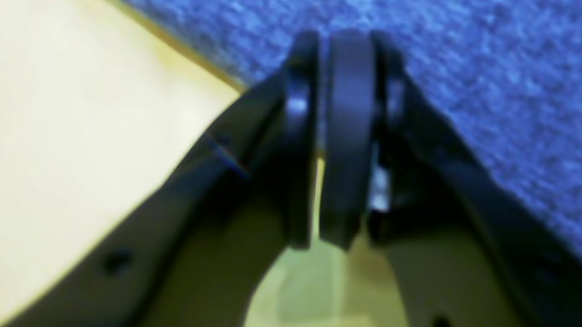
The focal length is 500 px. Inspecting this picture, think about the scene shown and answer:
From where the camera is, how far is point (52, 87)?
0.140 meters

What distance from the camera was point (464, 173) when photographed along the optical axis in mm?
77

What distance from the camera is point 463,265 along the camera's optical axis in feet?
0.234

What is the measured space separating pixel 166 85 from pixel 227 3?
2.9 cm

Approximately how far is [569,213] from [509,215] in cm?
7.7

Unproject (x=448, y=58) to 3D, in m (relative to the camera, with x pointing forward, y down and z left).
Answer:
(0.130, -0.028, -0.043)

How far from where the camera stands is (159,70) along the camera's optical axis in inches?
5.51

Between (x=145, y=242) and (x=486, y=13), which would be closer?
(x=145, y=242)

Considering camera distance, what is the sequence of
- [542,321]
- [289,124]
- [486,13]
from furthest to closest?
[486,13], [289,124], [542,321]

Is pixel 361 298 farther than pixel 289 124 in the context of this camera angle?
Yes

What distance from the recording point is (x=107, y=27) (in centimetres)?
13.9

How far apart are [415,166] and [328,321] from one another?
0.076 m

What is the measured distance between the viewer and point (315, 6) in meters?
0.129

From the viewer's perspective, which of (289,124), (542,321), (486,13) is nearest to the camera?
(542,321)

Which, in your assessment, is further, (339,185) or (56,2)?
(56,2)

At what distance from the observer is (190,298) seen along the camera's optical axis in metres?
0.071

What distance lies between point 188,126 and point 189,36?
0.025 metres

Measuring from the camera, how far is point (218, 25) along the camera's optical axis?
0.129m

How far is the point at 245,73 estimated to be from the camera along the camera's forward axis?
132 millimetres

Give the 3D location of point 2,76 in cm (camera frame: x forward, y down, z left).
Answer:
(14.0, -2.4, 7.7)

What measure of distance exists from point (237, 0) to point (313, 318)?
89mm

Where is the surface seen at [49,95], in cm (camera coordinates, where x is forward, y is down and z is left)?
(14.0, -1.9, 6.4)
